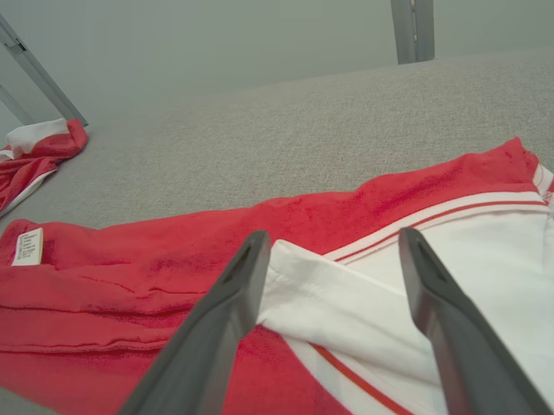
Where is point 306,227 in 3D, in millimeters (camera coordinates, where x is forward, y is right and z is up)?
(195, 18, -12)

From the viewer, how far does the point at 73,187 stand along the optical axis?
0.41 m

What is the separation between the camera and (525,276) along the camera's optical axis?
5.12 inches

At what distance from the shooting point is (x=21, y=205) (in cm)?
43.1

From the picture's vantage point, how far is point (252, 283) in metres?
0.09

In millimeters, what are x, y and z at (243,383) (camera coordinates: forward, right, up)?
(155, -16, -83)

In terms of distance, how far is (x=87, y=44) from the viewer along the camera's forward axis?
88.4 cm

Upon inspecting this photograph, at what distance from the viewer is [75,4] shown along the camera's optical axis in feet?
2.67

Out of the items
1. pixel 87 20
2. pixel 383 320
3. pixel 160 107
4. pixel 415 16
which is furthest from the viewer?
pixel 87 20

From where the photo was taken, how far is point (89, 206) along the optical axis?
352 millimetres

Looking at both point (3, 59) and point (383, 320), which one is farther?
point (3, 59)

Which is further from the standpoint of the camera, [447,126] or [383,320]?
[447,126]

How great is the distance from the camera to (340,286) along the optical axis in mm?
153

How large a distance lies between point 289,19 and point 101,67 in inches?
21.59

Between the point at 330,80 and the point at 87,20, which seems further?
the point at 87,20

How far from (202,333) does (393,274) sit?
0.11 m

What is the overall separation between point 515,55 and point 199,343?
0.39m

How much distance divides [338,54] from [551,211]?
0.62 meters

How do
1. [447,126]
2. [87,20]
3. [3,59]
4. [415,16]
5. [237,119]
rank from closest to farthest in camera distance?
1. [447,126]
2. [237,119]
3. [415,16]
4. [87,20]
5. [3,59]

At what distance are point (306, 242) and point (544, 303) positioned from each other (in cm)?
11.7

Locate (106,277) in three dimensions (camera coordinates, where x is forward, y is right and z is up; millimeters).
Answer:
(239, -116, -48)

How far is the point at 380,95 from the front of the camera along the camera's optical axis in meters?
0.31

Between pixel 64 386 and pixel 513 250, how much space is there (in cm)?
25.8
